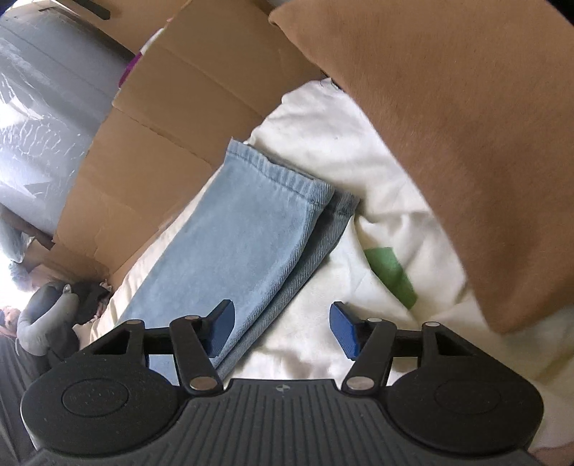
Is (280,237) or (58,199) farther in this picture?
(58,199)

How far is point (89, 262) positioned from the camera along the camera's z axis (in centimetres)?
64.2

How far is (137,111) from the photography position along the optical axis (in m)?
0.32

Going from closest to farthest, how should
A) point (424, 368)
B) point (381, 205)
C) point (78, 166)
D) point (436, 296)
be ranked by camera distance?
point (424, 368), point (436, 296), point (381, 205), point (78, 166)

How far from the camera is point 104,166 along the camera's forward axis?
40.1 cm

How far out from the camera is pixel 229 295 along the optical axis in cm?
23.0

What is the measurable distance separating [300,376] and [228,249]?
0.493ft

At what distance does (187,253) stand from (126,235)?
1.177ft

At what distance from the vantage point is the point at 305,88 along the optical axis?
0.29 metres

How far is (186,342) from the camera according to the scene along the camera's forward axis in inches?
2.96

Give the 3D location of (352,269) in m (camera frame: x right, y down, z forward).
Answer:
(0.040, 0.016, 0.155)

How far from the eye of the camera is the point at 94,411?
3.8 centimetres

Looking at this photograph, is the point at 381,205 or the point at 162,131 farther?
the point at 162,131

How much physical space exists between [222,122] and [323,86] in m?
0.16

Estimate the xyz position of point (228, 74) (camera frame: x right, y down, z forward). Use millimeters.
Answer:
(-72, -218, 291)

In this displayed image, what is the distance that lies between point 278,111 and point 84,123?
16.31 inches

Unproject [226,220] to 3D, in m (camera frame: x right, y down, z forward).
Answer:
(-0.063, -0.024, 0.284)

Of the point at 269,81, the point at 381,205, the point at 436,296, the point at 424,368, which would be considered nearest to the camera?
the point at 424,368

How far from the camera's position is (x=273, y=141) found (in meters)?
0.29

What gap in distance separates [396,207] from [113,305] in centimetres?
55.1

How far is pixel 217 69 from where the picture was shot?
0.931 ft

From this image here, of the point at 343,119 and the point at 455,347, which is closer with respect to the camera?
the point at 455,347

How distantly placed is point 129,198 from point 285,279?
0.43 m
